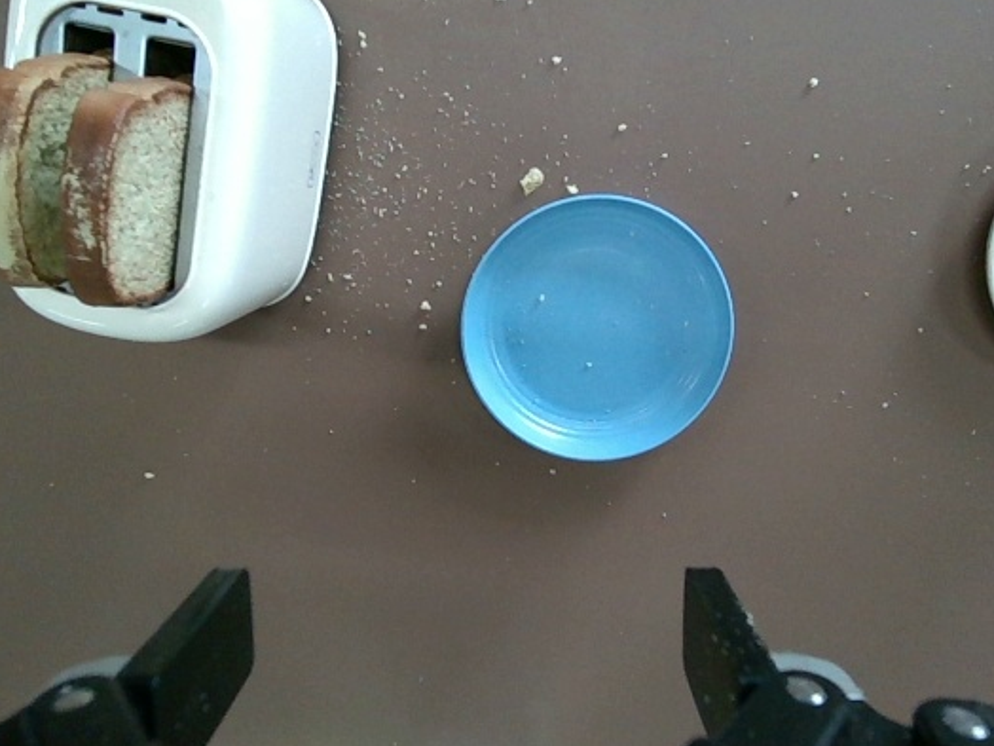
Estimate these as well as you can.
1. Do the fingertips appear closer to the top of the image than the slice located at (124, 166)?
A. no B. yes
A
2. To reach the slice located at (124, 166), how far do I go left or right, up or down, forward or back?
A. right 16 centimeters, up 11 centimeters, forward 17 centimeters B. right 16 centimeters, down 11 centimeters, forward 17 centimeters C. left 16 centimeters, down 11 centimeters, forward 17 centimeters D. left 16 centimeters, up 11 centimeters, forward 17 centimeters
D
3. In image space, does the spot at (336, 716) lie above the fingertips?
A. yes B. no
B
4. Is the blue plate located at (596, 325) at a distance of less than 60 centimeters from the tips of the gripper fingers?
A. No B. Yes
B
